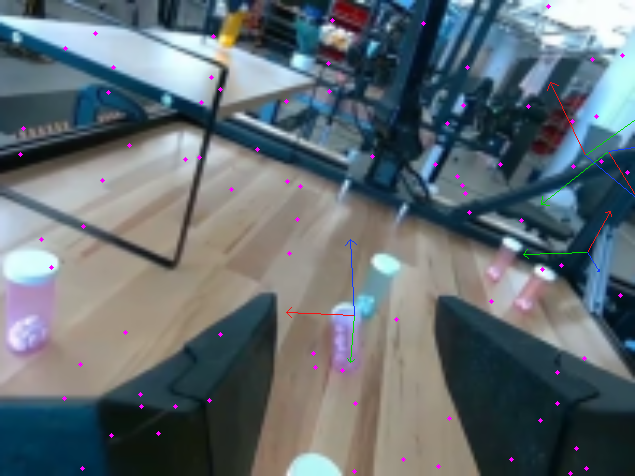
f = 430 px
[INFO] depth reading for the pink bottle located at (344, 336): 0.37 m
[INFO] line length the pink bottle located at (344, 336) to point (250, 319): 0.30 m
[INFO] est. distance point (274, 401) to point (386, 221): 0.43 m
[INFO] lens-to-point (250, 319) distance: 0.09 m
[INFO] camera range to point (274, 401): 0.30 m
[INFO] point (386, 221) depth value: 0.68 m
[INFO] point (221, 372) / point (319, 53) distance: 2.25 m
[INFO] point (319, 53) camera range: 2.11 m
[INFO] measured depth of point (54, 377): 0.25 m
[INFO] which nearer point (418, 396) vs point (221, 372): point (221, 372)
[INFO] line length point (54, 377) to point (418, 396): 0.26 m
